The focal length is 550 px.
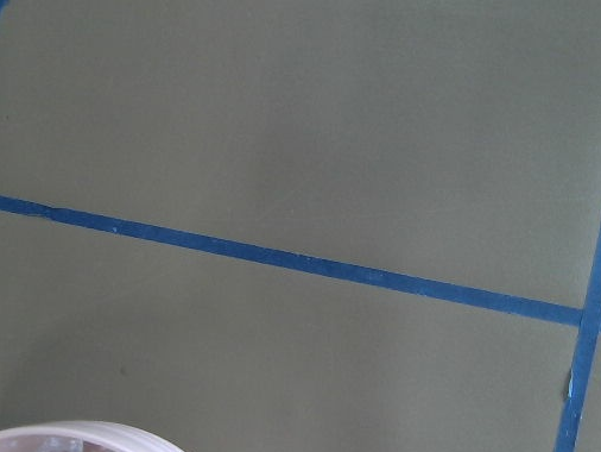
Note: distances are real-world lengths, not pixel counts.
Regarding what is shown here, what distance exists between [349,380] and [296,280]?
68 millimetres

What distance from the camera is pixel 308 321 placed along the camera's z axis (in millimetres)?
332

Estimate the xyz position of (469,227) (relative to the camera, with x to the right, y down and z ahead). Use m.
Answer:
(0.098, 0.001, 0.321)

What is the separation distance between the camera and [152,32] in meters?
0.357

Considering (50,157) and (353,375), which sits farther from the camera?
(50,157)

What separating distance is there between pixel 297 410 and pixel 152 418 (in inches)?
3.68

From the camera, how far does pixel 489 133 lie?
1.058ft

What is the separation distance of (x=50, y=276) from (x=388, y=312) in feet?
0.725

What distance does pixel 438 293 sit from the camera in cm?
32.1

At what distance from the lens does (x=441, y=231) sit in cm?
32.3

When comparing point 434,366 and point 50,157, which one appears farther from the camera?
point 50,157

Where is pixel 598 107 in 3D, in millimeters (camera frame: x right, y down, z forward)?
(167, -66, 315)

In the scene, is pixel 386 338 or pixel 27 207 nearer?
pixel 386 338

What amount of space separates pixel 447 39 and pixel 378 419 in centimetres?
22.7

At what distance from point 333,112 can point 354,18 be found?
5.8 cm

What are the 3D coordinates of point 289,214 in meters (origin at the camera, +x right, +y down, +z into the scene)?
(-0.007, -0.007, 0.337)

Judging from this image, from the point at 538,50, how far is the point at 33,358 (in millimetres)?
367

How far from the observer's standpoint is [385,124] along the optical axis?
331mm

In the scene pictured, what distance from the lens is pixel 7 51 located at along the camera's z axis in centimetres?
37.1

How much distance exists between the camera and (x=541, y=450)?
308 mm

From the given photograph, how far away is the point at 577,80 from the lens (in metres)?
0.317
